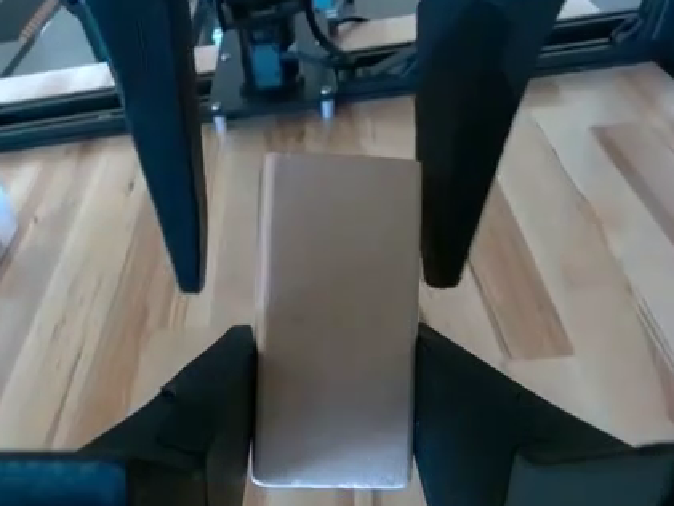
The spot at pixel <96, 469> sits three centimetres from the camera.
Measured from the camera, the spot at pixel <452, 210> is ten centimetres away.
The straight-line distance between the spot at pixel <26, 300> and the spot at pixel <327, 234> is thirty-six centimetres.
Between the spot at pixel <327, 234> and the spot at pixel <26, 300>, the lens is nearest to the spot at pixel <327, 234>.
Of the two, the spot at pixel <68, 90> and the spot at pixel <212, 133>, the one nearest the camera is the spot at pixel <212, 133>.
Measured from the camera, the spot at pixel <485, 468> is seven centimetres away.
